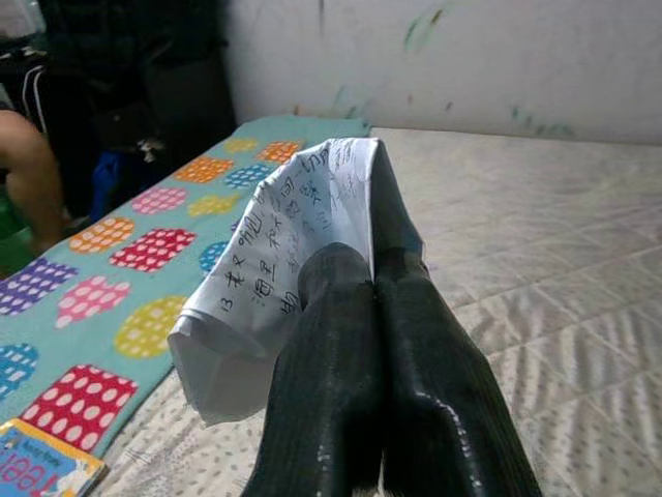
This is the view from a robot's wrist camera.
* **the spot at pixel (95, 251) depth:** 887 mm.
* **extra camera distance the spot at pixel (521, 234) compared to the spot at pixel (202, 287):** 706 mm.
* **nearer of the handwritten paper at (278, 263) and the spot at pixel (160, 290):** The handwritten paper at (278, 263).
